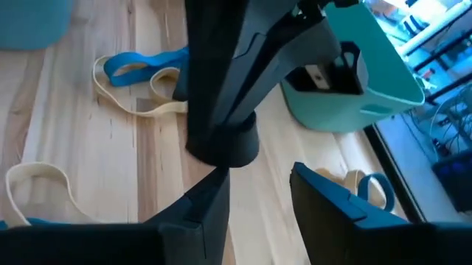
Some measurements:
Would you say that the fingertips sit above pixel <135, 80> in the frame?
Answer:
no
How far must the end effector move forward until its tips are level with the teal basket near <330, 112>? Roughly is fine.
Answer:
23 centimeters
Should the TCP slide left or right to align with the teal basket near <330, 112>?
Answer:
right
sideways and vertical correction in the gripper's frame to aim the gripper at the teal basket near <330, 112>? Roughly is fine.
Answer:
right by 11 centimeters / down by 4 centimeters
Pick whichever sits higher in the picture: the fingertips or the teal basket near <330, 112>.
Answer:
the teal basket near <330, 112>
